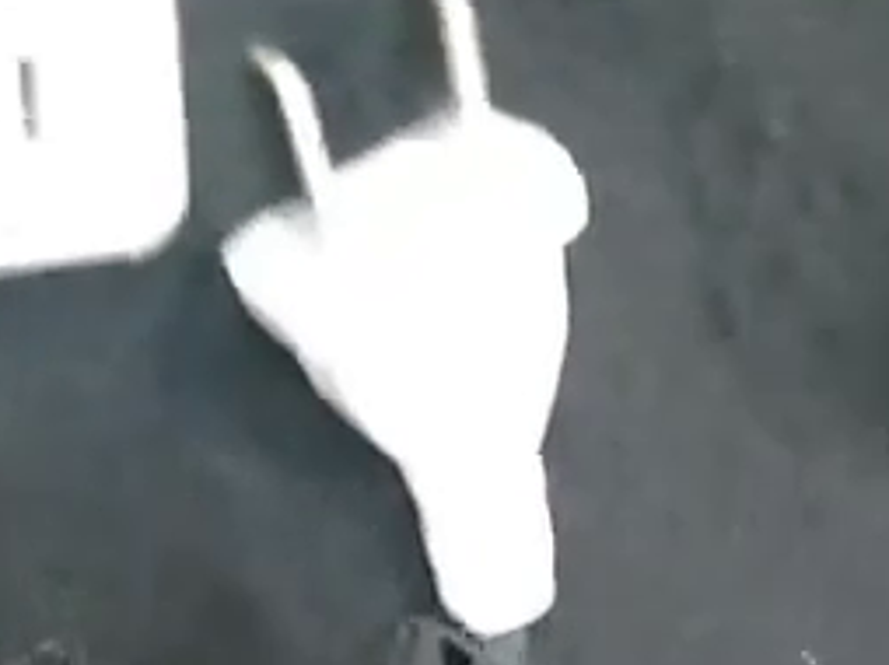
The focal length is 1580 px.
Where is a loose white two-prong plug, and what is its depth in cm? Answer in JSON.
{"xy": [435, 302], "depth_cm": 12.2}
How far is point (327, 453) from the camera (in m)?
0.13
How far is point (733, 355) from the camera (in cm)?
13.9
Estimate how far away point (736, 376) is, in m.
0.14
